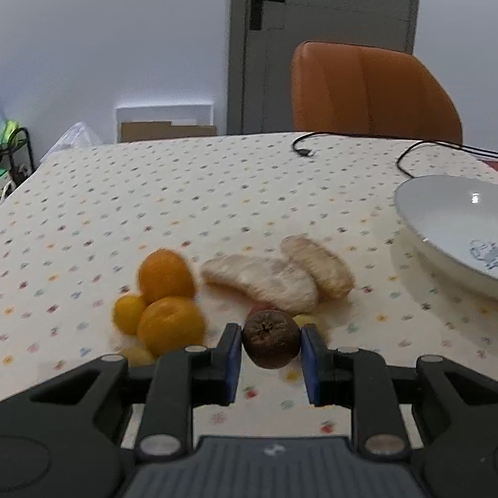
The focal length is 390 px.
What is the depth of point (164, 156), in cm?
50.9
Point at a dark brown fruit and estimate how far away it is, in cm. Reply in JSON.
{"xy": [270, 334], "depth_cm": 14.4}
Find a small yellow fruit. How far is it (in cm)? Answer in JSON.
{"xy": [127, 310], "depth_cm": 22.3}
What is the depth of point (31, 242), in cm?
31.3
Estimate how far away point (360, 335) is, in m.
0.246
